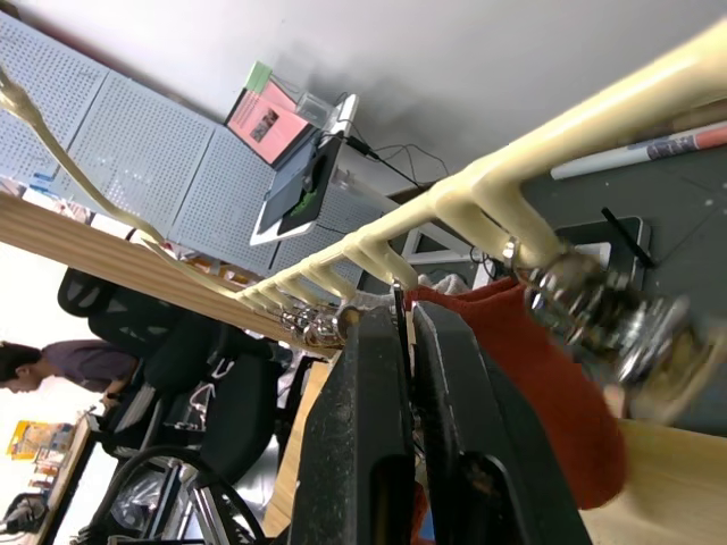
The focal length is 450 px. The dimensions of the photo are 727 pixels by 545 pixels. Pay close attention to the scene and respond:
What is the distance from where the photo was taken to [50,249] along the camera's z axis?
0.449 metres

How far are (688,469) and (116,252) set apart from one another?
1.746 feet

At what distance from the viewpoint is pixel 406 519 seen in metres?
0.062

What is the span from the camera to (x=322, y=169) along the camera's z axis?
1111 millimetres

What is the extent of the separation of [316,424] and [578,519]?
3.7 cm

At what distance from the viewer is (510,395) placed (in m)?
0.068

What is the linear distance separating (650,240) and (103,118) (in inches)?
67.09

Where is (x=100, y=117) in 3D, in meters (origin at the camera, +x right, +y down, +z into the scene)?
(-0.911, -0.524, 1.514)

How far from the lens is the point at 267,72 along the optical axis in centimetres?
114.5

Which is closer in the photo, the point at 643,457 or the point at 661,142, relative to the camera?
the point at 643,457

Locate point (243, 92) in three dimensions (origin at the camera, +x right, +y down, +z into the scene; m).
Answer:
(-0.352, -0.515, 1.285)

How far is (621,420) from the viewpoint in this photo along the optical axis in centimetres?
28.9

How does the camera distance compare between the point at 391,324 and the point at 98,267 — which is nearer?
the point at 391,324

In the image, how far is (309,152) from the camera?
1226 mm

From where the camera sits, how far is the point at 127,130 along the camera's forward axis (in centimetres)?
155.1

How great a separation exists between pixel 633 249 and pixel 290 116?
37.31 inches

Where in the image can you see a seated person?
[44, 363]

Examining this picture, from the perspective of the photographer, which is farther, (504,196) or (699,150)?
(699,150)
